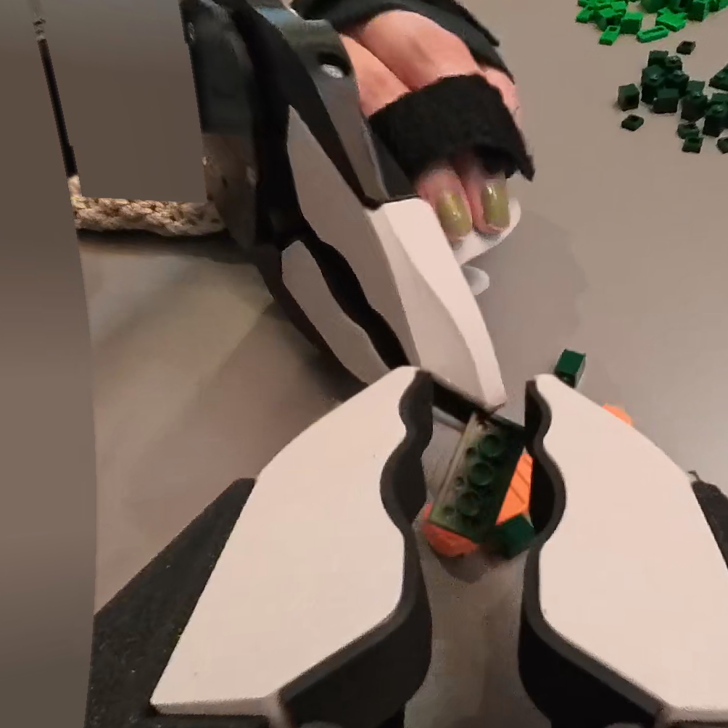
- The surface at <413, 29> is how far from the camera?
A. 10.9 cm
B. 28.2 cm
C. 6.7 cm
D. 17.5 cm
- D. 17.5 cm
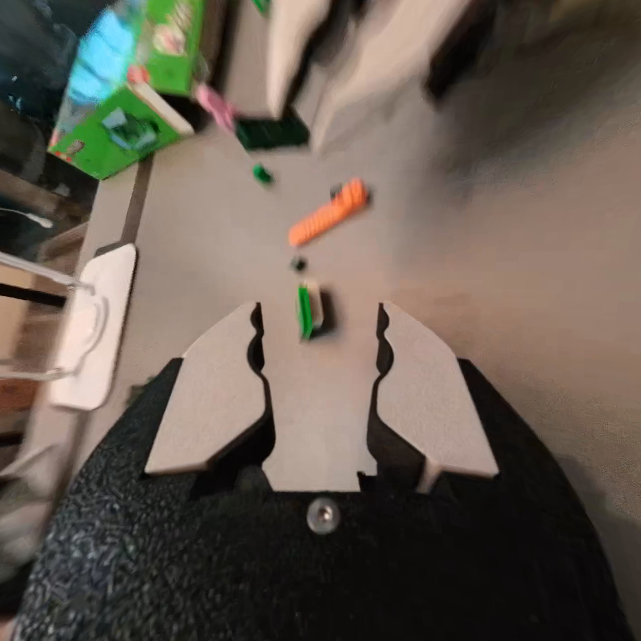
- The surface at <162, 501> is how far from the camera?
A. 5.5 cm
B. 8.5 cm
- A. 5.5 cm
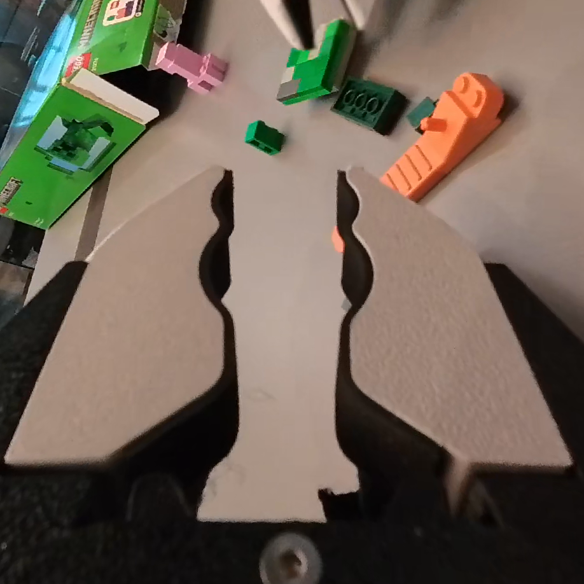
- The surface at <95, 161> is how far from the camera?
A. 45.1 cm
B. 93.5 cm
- A. 45.1 cm
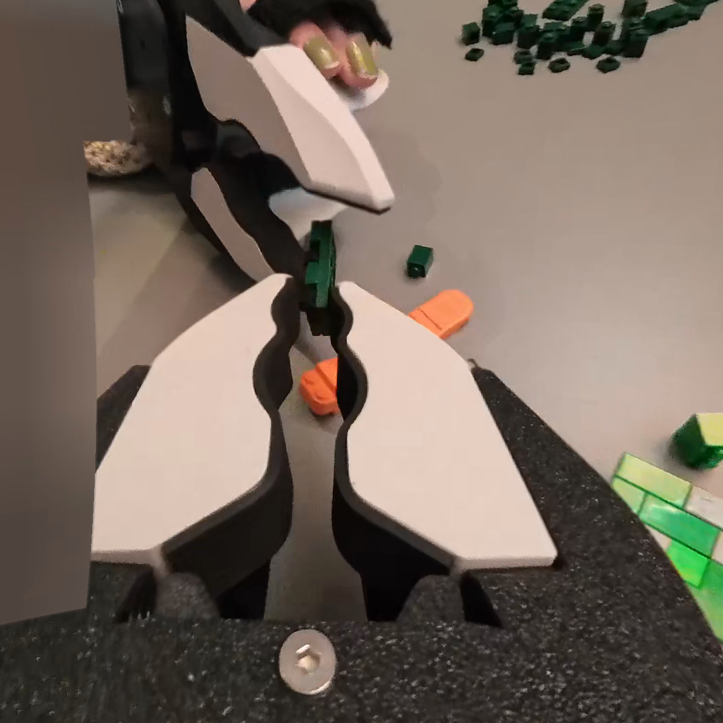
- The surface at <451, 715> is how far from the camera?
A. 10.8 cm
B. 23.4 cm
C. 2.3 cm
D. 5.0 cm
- D. 5.0 cm
